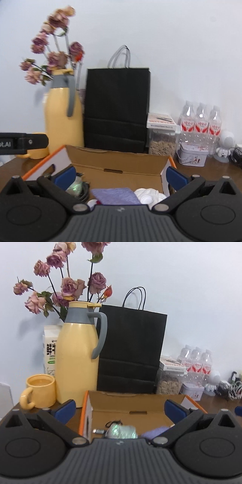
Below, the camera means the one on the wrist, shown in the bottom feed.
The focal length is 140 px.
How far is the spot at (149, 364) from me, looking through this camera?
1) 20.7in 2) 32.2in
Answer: 1)
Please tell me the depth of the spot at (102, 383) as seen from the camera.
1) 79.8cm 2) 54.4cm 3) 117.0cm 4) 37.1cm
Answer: 2)
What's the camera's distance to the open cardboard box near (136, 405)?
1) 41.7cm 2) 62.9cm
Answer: 1)
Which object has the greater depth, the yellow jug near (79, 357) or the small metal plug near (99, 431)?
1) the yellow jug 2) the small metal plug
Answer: 1)
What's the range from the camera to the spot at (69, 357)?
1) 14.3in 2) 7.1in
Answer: 1)
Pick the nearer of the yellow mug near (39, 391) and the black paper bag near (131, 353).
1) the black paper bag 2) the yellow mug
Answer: 2)
